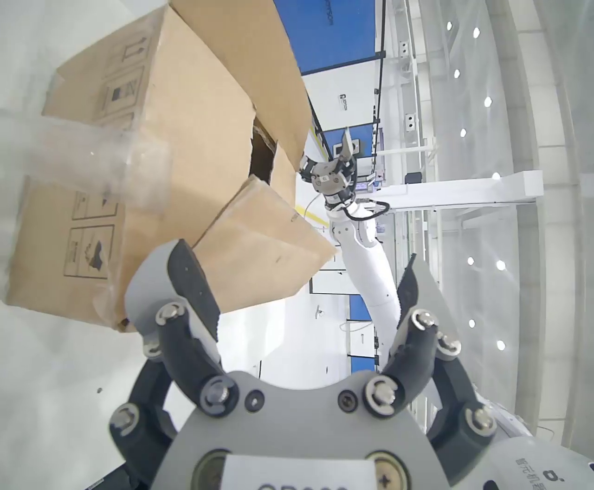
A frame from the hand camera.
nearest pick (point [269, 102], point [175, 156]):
Point [175, 156]
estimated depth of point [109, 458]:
240 mm
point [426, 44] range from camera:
4916 mm
